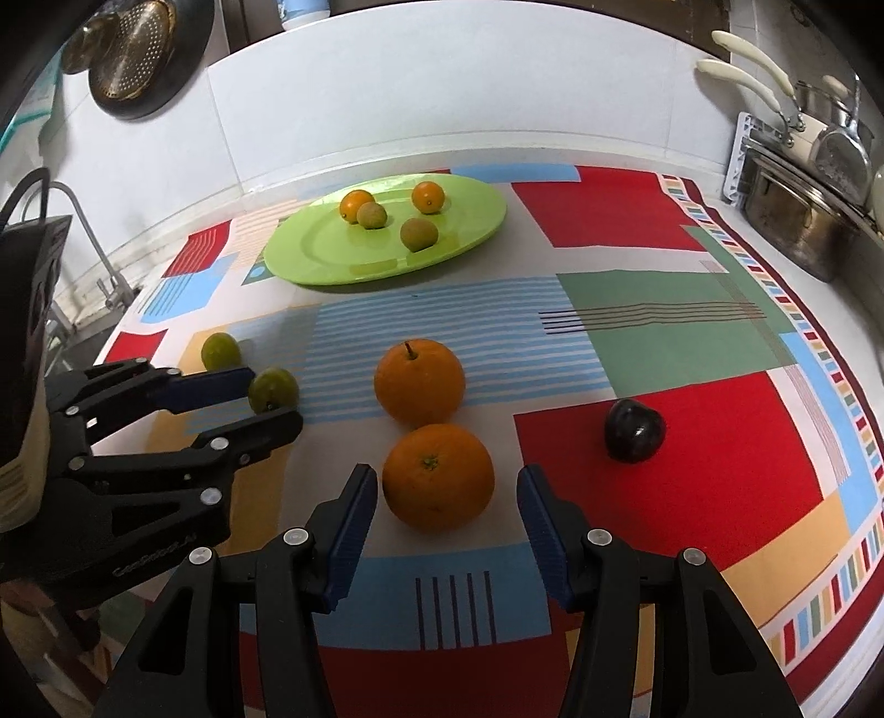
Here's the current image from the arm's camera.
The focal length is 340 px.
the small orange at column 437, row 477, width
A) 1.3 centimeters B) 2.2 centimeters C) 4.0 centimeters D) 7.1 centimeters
C) 4.0 centimeters
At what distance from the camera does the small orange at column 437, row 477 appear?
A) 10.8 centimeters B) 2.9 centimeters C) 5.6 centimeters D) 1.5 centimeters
A) 10.8 centimeters
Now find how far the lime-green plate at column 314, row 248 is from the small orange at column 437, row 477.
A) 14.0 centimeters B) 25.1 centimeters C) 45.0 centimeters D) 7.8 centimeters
B) 25.1 centimeters
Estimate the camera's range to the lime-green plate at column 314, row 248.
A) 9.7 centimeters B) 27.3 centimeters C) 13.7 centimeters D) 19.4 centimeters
B) 27.3 centimeters
